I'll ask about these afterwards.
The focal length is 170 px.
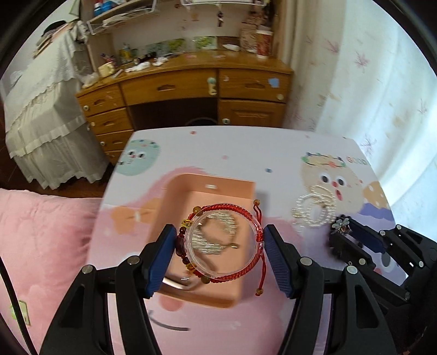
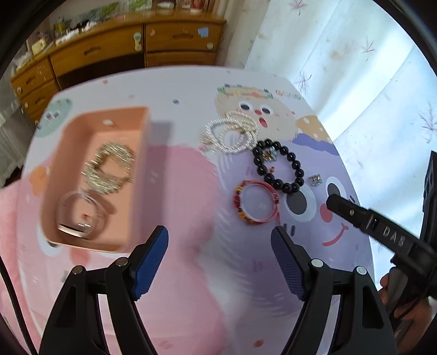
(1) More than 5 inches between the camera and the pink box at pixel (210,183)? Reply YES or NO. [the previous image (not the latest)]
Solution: YES
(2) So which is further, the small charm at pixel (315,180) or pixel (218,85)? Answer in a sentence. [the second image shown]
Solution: Of the small charm at pixel (315,180) and pixel (218,85), the camera is farther from pixel (218,85).
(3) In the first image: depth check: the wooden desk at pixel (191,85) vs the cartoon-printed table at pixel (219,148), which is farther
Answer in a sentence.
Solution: Comparing the wooden desk at pixel (191,85) with the cartoon-printed table at pixel (219,148), the object at greater depth is the wooden desk.
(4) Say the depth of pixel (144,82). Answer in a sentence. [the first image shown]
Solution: The scene depth at pixel (144,82) is 25.0 inches.
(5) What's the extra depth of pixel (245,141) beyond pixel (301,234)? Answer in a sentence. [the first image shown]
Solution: Pixel (245,141) is more remote from the camera than pixel (301,234) by 5.0 inches.
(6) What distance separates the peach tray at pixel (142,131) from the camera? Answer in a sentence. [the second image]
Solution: The scene depth at the peach tray at pixel (142,131) is 6.8 inches.
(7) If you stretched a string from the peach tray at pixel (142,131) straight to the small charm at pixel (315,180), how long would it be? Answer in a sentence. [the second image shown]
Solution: The distance separating the peach tray at pixel (142,131) and the small charm at pixel (315,180) is roughly 10.7 inches.
